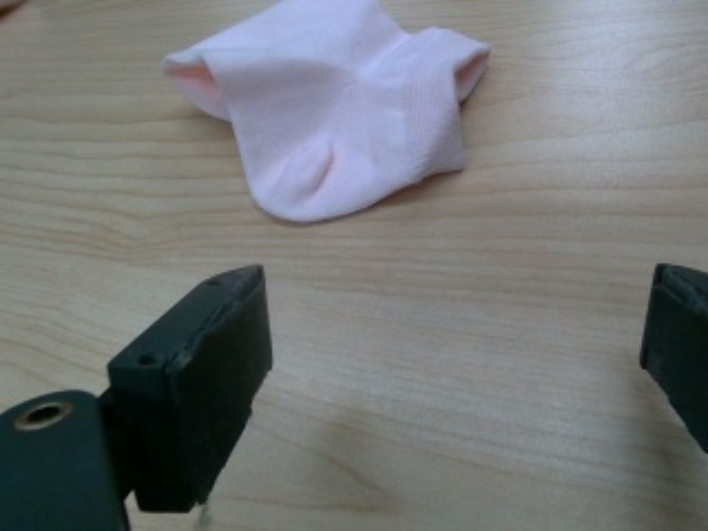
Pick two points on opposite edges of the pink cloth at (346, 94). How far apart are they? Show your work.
Real size ≈ 9.0 cm
Opposite edges: (237, 139), (477, 42)
Apparent size = sqrt((477 - 237)^2 + (139 - 42)^2) = 259 px
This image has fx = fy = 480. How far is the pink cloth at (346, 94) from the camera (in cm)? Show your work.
Distance = focal length * real size / apparent size = 480 * 9.0 / 259 = 16.7 cm
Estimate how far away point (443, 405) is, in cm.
11.2
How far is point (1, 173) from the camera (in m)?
0.197
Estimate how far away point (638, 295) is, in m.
0.119
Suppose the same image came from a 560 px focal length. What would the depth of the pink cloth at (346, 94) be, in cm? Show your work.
Distance = focal length * real size / apparent size = 560 * 9.0 / 259 = 19.5 cm
